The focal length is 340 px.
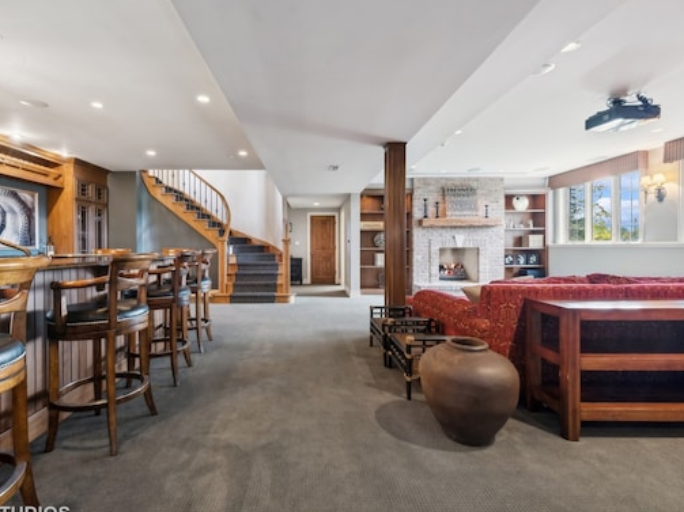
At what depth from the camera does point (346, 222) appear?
28.8 ft

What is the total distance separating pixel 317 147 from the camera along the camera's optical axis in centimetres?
409

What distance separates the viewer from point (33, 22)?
2.11 meters

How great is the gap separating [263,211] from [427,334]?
672 centimetres

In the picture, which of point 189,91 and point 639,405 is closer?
point 639,405

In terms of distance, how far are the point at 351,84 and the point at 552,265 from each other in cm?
740

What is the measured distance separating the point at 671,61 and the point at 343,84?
292 centimetres

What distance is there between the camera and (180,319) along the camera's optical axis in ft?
10.8

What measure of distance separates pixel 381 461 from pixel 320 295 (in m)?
6.32

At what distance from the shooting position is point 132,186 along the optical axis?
662 cm

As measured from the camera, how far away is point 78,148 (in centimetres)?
500

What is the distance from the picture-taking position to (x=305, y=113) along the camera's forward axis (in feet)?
10.0

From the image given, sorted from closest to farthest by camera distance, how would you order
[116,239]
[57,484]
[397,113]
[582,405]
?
[57,484] → [582,405] → [397,113] → [116,239]

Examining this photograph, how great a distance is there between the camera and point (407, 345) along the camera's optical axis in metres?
2.52

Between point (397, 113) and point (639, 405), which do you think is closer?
point (639, 405)

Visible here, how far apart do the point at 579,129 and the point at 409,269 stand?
4.14 metres

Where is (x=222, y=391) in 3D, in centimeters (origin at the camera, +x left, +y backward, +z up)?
(92, -254, -103)

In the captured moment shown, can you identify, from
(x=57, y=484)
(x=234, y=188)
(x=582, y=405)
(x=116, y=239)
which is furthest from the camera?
(x=234, y=188)

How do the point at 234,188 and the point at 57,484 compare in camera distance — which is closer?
the point at 57,484

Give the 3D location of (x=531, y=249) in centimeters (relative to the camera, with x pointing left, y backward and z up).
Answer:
(-440, -852, 17)

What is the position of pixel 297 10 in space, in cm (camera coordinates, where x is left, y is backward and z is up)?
(24, -174, 127)

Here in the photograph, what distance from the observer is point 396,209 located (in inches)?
153

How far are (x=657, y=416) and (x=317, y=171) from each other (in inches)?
179
